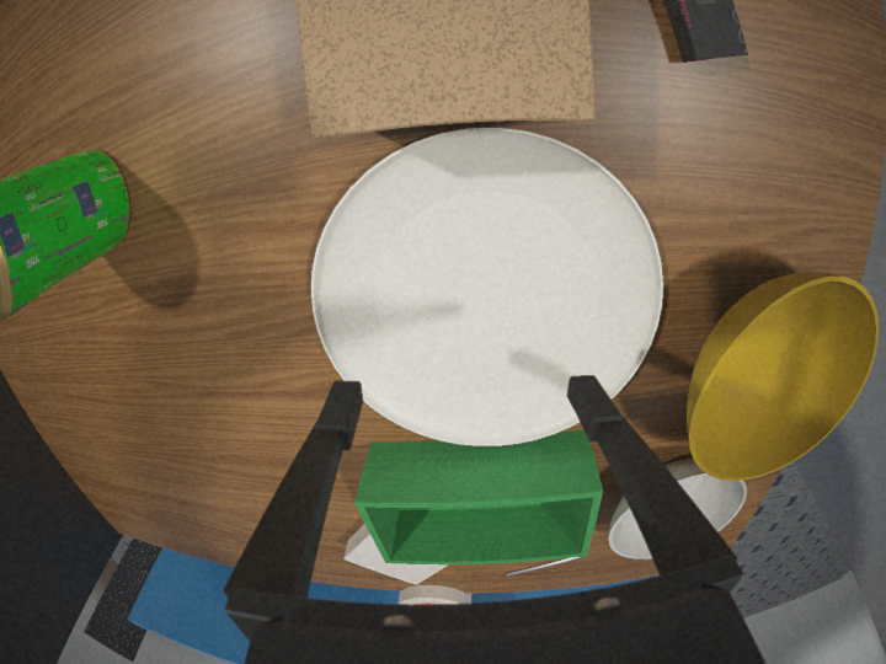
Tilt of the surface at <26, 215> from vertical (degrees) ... 0 degrees
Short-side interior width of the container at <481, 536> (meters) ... 0.07 m
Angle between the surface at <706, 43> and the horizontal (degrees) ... 0 degrees
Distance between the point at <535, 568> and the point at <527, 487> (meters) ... 0.21 m
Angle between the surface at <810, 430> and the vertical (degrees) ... 17 degrees
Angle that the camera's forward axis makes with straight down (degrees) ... 31 degrees
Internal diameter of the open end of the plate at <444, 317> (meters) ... 0.19 m
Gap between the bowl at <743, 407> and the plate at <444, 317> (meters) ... 0.03 m
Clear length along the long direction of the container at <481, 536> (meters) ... 0.15 m
